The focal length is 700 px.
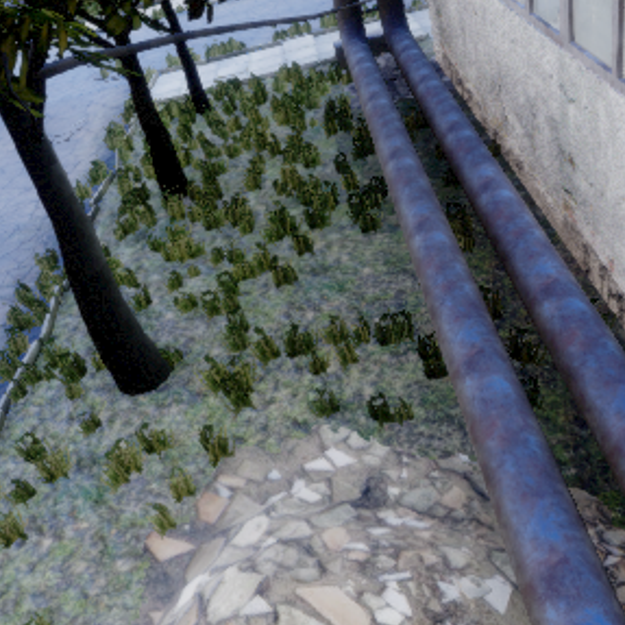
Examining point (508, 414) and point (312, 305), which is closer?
point (508, 414)

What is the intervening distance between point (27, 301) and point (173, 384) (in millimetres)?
3849

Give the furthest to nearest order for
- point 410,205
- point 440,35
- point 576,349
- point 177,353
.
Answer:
point 440,35, point 177,353, point 410,205, point 576,349

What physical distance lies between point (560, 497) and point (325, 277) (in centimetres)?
586

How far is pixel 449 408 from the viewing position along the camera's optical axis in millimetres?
7589

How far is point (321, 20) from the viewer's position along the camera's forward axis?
69.6 ft

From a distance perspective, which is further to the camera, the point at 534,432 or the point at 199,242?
the point at 199,242

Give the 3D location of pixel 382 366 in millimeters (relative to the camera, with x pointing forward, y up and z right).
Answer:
(8397, -652, 859)

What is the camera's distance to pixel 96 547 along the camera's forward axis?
23.7ft

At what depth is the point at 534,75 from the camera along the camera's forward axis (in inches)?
360

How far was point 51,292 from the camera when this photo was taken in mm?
11448

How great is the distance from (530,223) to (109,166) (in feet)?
36.7

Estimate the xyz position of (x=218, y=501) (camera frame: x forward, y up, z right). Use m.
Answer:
(7.30, -1.96, -0.96)

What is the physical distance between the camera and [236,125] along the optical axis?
16.0m

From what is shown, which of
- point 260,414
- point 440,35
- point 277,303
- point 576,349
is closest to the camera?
point 576,349

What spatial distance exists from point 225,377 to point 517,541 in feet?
14.5

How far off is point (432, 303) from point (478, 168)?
9.09 ft

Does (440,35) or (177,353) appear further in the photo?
(440,35)

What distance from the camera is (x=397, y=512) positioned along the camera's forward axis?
660cm

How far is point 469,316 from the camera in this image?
6709 millimetres

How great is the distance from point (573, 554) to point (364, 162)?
971 centimetres

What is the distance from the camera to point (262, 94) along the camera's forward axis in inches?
673

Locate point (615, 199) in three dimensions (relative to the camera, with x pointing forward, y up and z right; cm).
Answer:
(730, 121, 324)
